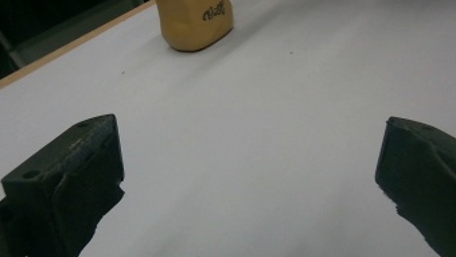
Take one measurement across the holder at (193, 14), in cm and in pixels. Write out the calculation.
True span: about 7.7 cm
Edges: (161, 18), (230, 2)
Span in pixels = sqrt((230 - 161)^2 + (18 - 2)^2) = 71 px
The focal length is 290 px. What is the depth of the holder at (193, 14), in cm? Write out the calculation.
Distance = focal length * true span / span in pixels = 290 * 7.7 / 71 = 31.5 cm
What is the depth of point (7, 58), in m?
1.359
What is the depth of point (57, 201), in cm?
6.7
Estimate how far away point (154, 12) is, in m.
0.454
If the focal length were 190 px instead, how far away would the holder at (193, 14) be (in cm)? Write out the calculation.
Distance = focal length * true span / span in pixels = 190 * 7.7 / 71 = 20.6 cm
